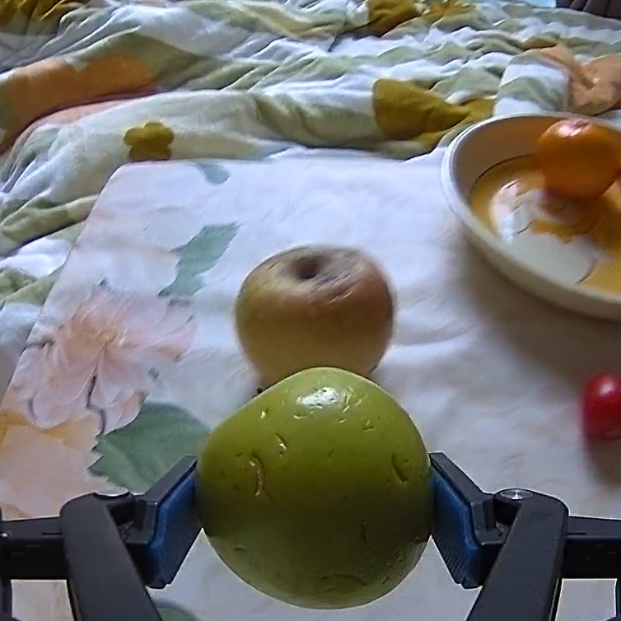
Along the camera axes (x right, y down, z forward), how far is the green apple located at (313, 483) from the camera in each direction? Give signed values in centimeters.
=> (0.0, 2.9, 11.2)
